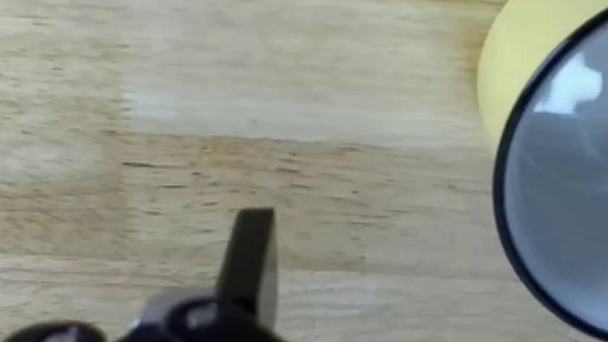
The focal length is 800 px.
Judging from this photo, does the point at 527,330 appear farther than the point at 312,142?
Yes

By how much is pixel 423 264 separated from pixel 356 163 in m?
0.046

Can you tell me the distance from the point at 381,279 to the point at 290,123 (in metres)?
0.069

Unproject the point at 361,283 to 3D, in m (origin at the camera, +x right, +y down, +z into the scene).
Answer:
(0.021, 0.042, 0.297)

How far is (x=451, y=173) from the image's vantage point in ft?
0.905

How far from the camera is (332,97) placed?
0.880 ft

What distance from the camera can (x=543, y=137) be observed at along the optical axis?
25.9cm

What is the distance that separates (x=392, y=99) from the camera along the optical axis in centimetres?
26.7

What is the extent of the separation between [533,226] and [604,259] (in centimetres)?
2.9

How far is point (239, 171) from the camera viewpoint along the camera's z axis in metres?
0.283

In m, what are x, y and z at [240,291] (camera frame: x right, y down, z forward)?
(-0.010, 0.019, 0.126)

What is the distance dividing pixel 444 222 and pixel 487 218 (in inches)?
0.61

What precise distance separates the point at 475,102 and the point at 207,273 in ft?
0.384

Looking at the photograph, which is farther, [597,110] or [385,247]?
[385,247]

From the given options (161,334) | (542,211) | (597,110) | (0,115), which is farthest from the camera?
(0,115)

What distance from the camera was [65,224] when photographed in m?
0.297

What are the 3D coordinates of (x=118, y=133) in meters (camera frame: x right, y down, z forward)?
(-0.064, -0.013, 0.280)

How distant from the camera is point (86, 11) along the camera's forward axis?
264 mm

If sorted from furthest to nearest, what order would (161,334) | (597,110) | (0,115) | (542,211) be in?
(0,115), (597,110), (542,211), (161,334)

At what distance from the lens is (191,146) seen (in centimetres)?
28.0

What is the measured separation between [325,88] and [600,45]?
0.090 metres

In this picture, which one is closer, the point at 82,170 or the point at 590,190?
the point at 590,190

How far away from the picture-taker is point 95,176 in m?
0.288
